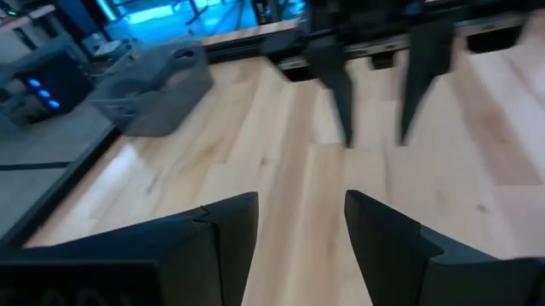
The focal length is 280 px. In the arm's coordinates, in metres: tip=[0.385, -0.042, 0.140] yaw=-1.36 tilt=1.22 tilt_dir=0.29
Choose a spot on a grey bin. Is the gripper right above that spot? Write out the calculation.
Grey bin: at (146, 98)
Spot straight below the gripper: below the picture
Gap right in the picture ~ -0.227 m
Gap up in the picture ~ 0.305 m
Picture right, in the arm's axes = (cos(yaw), sin(yaw)) = (cos(-1.36), sin(-1.36)) = (0.209, -0.978)
Picture up, in the arm's axes = (-sin(yaw), cos(yaw)) = (0.978, 0.209)
Move = gap right * picture right + gap up * picture up = -0.227 * (0.209, -0.978) + 0.305 * (0.978, 0.209) = (0.251, 0.286) m
New position = tip + move = (0.385, -0.042) + (0.251, 0.286) = (0.636, 0.244) m
Length of the move = sqrt(0.251**2 + 0.286**2) = 0.381 m
Lined up (within 0.02 m)? 0.381 >= 0.02, so no
